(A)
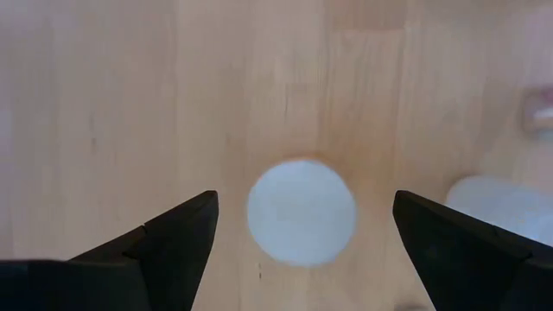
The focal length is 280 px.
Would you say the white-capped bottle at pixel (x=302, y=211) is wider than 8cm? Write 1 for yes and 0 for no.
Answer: 0
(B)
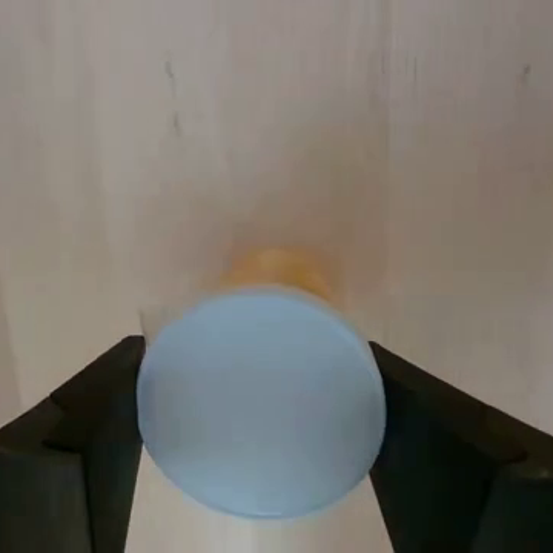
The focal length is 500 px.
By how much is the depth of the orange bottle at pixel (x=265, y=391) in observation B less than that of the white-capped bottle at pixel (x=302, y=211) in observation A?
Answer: 3.3cm
